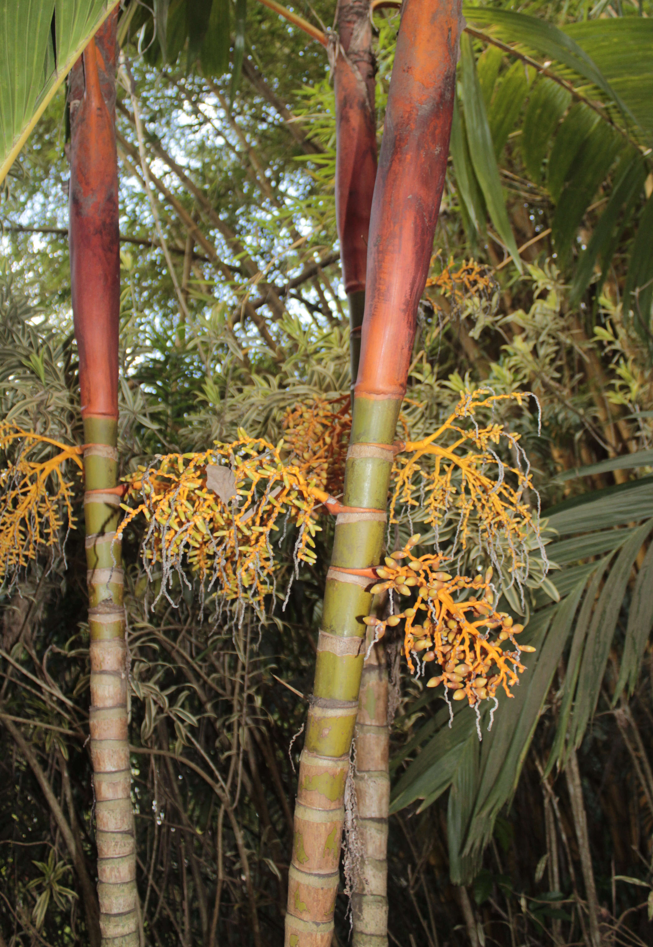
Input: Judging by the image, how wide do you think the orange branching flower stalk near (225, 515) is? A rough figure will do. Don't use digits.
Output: twenty-five centimetres
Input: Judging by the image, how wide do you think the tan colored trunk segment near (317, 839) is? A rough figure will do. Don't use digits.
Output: five centimetres
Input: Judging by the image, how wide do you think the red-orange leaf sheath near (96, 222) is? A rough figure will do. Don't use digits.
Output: six centimetres
